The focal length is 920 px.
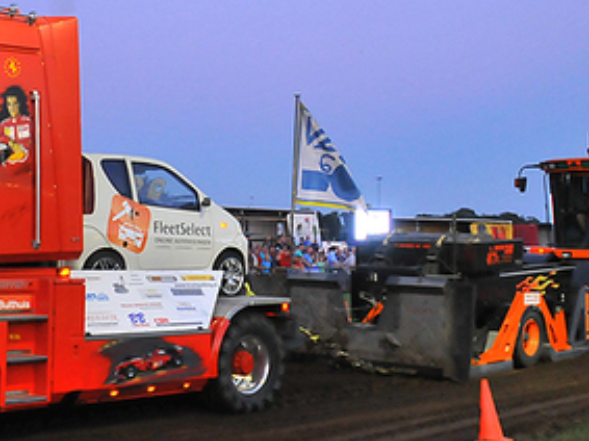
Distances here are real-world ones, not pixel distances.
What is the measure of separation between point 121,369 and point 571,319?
906 cm

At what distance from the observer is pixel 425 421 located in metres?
9.61

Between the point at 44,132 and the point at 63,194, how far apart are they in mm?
563

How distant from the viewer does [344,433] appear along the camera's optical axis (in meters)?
8.83

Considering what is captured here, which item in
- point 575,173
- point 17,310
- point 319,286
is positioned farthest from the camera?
point 575,173

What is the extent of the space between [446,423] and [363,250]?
14.6 feet

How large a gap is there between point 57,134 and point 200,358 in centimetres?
276

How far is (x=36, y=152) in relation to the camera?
24.8ft

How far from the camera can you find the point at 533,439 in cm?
866

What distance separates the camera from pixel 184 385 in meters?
9.11

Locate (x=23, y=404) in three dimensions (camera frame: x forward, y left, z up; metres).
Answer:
(7.54, 2.25, -1.54)

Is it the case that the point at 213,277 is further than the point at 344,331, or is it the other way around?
the point at 344,331

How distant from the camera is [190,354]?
904cm

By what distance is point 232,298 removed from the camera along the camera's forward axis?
9.75m

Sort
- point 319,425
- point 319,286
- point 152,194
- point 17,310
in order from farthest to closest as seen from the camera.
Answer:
point 319,286, point 152,194, point 319,425, point 17,310

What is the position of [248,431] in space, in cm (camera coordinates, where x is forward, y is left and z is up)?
(876, 44, -197)

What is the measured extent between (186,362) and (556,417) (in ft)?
12.8

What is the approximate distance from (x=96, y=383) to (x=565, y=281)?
9.25 meters

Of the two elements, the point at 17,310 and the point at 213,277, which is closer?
the point at 17,310

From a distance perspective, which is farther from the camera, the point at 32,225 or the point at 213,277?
the point at 213,277

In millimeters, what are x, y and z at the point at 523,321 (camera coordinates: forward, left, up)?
(13756, -3218, -1420)

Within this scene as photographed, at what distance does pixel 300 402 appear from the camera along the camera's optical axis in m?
10.4

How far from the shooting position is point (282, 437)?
336 inches
